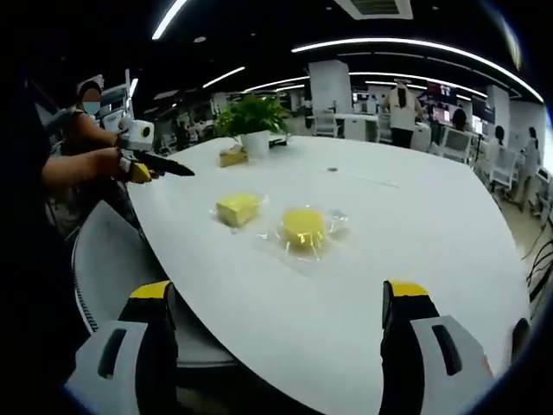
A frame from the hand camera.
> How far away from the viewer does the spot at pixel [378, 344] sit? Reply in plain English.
Maybe 146 millimetres.
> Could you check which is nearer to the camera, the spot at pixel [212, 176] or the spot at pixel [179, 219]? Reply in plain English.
The spot at pixel [179, 219].
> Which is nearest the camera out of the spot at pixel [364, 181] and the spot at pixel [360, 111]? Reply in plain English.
Going with the spot at pixel [364, 181].
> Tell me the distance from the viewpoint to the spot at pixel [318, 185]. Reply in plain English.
About 537 millimetres from the camera.
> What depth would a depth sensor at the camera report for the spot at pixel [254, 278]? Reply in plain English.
273 millimetres.
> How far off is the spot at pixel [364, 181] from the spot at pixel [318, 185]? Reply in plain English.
Roughly 150 millimetres in a straight line.
